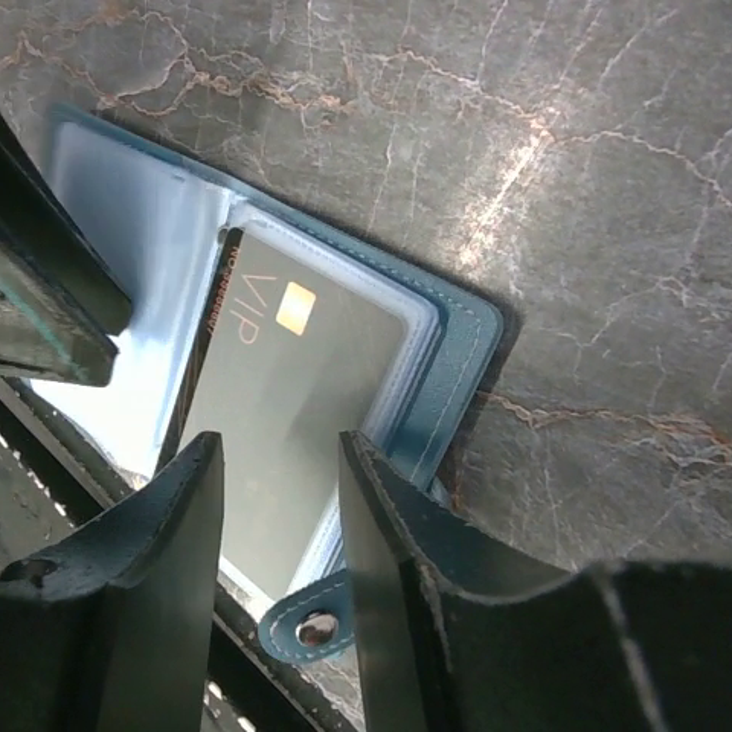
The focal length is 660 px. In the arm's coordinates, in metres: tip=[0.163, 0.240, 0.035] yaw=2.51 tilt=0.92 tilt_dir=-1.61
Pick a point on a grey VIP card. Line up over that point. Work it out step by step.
Grey VIP card: pixel (305, 342)
Where the gripper would land: (318, 430)
Gap right in the image ≈ -0.003 m
Gap up in the image ≈ 0.021 m
Image right, in the arm's axes = (cos(yaw), sin(yaw)) = (cos(2.51), sin(2.51)) = (-0.807, 0.590)
Image up, in the arm's axes = (-sin(yaw), cos(yaw)) = (-0.590, -0.807)
Move = gap right × image right + gap up × image up = -0.003 × (-0.807, 0.590) + 0.021 × (-0.590, -0.807) = (-0.010, -0.019) m
Goal = tip + move = (0.163, 0.240) + (-0.010, -0.019) = (0.153, 0.221) m
Length of the move = √((-0.010)² + (-0.019)²) = 0.021 m
Lined up before the move (within 0.02 m)? 0.021 ≥ 0.02, so no
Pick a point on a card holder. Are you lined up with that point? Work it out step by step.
Card holder: pixel (157, 206)
Where the gripper would land: (318, 430)
Gap right in the image ≈ -0.057 m
Gap up in the image ≈ 0.056 m
Image right, in the arm's axes = (cos(yaw), sin(yaw)) = (cos(2.51), sin(2.51)) = (-0.807, 0.590)
Image up, in the arm's axes = (-sin(yaw), cos(yaw)) = (-0.590, -0.807)
Move = gap right × image right + gap up × image up = -0.057 × (-0.807, 0.590) + 0.056 × (-0.590, -0.807) = (0.013, -0.079) m
Goal = tip + move = (0.163, 0.240) + (0.013, -0.079) = (0.176, 0.161) m
Length of the move = √(0.013² + (-0.079)²) = 0.080 m
Lined up (within 0.02 m)? 0.080 ≥ 0.02, so no
